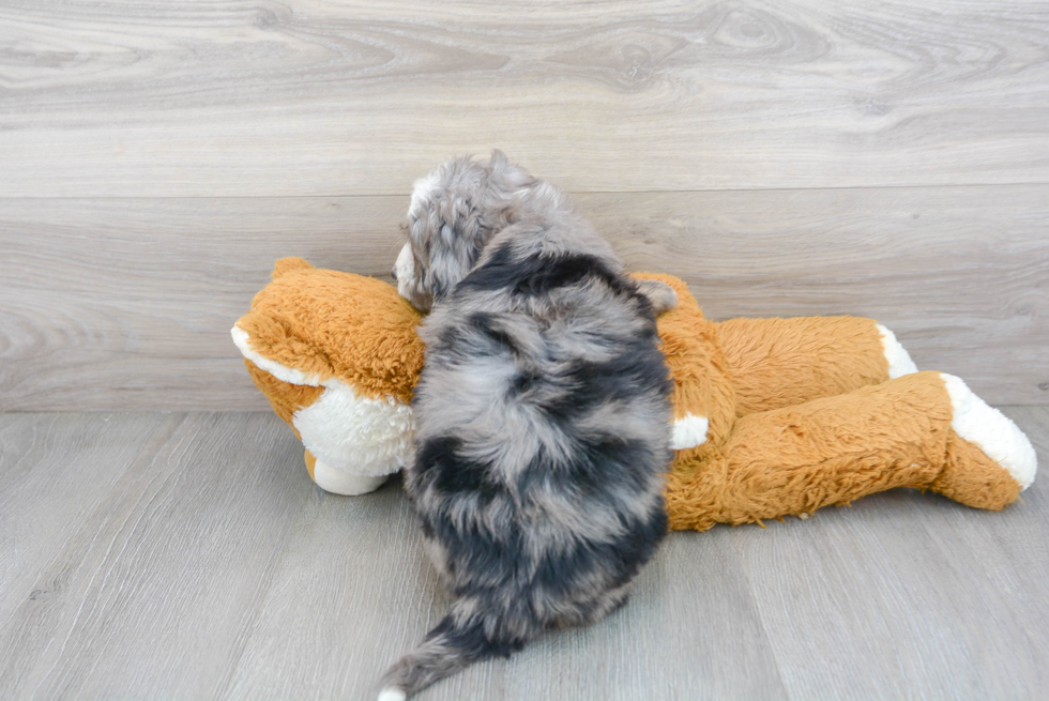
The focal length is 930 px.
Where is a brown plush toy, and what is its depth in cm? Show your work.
Position in the image: (727, 406)
Edge pixels: (245, 354), (1029, 444)
Span in the image = √((1029 − 245)² + (444 − 354)²) = 789 px
Actual span ≈ 56.0 cm
Distance = focal length × actual span / span in the image = 930 × 56.0 / 789 = 66.0 cm
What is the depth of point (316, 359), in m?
0.644
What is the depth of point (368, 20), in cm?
70.3
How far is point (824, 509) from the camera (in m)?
0.682
